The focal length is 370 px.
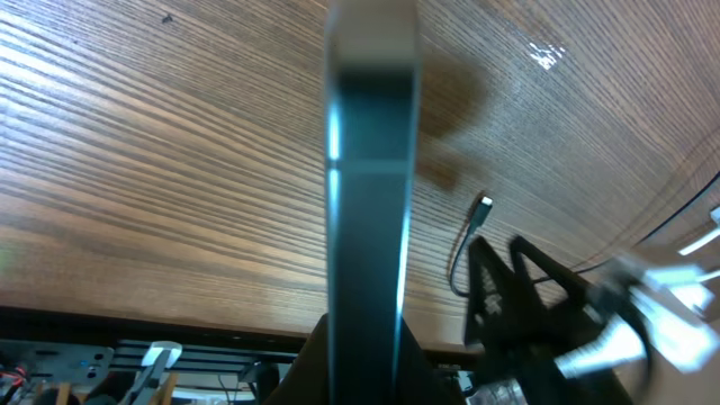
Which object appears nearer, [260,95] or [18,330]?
[260,95]

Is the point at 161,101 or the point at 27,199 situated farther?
the point at 27,199

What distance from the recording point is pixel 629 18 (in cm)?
21.8

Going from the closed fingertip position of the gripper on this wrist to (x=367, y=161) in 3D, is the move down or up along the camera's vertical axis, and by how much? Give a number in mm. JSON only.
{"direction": "up", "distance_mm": 39}

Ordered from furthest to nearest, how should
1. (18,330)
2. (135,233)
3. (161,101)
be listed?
(18,330) > (135,233) > (161,101)

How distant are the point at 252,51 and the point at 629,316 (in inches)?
9.10

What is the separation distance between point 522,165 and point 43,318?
1.320ft

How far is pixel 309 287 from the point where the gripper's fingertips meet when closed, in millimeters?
252

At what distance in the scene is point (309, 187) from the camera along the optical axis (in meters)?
0.256

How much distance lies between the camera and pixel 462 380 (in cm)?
49.6

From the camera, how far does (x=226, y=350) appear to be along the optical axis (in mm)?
365

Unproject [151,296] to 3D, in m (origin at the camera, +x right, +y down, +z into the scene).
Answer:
(-0.175, 0.078, 0.303)

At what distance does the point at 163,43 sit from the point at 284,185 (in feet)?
0.355

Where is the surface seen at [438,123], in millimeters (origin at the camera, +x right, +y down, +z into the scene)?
(51, -53, 241)

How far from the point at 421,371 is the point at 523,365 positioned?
0.596ft

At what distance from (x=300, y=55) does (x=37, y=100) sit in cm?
13.3

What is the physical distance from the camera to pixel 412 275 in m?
0.360

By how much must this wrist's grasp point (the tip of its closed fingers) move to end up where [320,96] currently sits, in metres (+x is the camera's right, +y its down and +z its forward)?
(-0.023, -0.096, 0.116)

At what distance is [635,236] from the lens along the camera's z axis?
400 millimetres

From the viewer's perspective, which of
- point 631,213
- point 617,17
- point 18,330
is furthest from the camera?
point 631,213

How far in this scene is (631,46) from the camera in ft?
0.759

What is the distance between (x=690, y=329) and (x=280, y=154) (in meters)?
0.227

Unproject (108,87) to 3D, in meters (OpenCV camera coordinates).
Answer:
(-0.129, -0.059, 0.184)

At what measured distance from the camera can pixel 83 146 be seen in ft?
0.663

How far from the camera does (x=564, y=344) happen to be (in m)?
0.208

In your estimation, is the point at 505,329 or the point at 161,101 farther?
the point at 505,329

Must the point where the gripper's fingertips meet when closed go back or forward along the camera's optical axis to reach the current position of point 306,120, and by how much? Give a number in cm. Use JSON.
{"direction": "forward", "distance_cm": 12.5}
